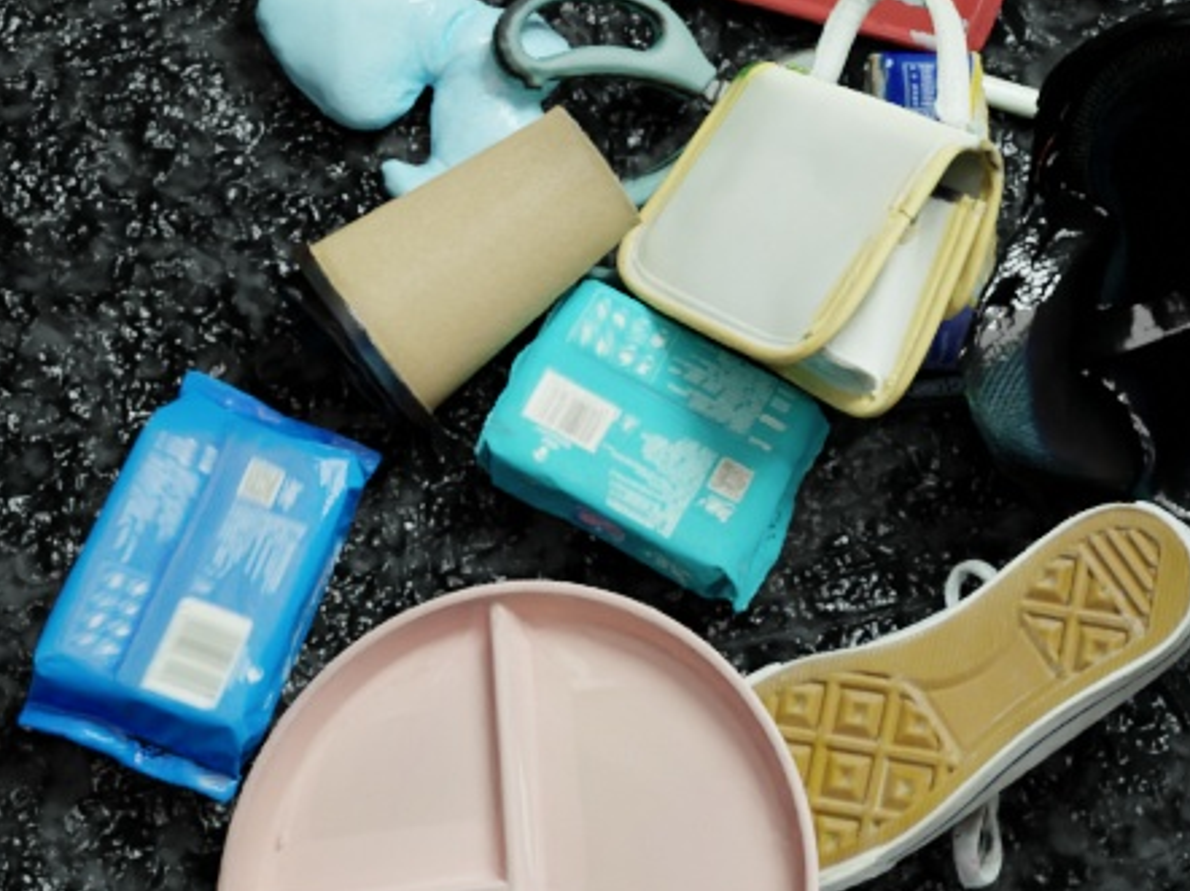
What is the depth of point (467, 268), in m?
0.974
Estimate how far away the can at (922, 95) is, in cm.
107.1
